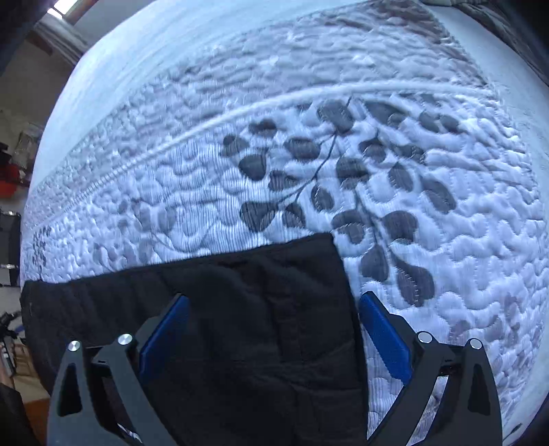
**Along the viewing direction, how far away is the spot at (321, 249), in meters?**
0.162

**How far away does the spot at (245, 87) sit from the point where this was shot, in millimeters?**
210

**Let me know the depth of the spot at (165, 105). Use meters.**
0.247

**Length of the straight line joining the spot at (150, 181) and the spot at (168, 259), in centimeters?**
10.6

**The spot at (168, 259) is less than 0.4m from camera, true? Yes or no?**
Yes.

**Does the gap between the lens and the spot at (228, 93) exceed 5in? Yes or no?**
Yes.

